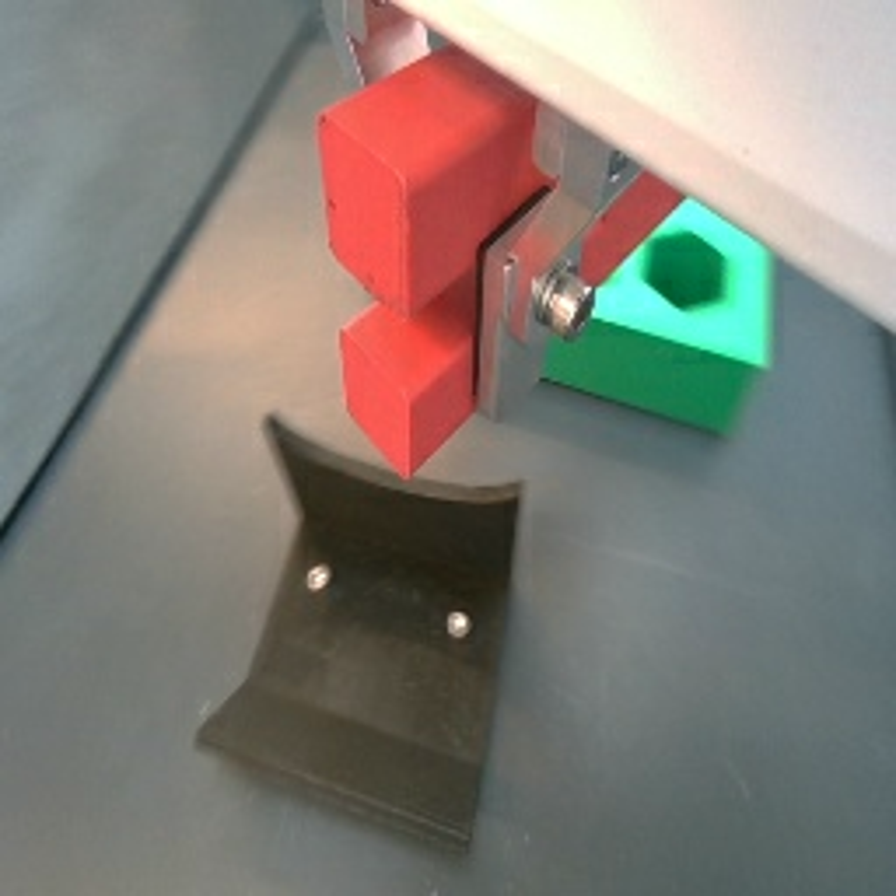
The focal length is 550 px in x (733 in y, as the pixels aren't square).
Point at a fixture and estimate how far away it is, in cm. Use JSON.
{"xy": [379, 649], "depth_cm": 27.3}
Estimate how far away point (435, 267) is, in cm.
11.3
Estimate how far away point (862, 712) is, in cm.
25.7
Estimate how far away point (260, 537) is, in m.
0.310
